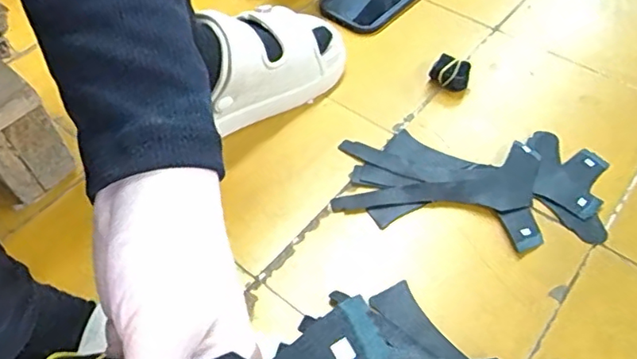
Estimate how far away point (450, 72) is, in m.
0.59
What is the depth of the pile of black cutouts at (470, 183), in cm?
52.5
